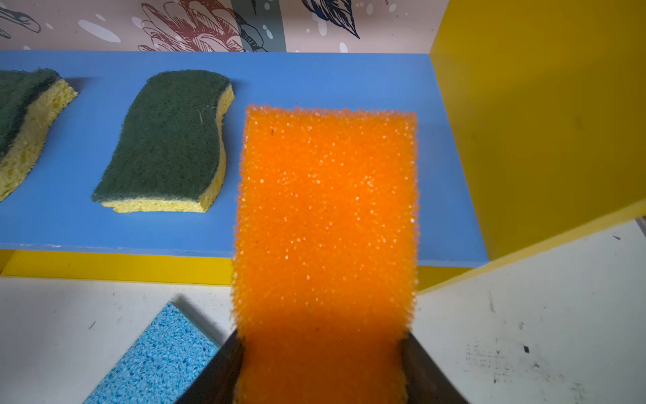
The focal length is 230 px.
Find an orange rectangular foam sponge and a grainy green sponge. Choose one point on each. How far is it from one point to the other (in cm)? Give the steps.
Orange rectangular foam sponge: pixel (326, 257), depth ~ 7.5 cm
Grainy green sponge: pixel (164, 171), depth ~ 14.3 cm
Gap across the image ~ 10.7 cm
Depth gap = 14.3 - 7.5 = 6.8 cm
Straight-line distance = sqrt(gap across the image**2 + depth gap**2) = sqrt(10.7**2 + 6.8**2) = 12.7 cm
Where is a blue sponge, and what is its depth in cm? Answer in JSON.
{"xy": [171, 352], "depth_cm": 22.7}
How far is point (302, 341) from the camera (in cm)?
7.3
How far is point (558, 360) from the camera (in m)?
0.233
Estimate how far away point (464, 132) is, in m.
0.166
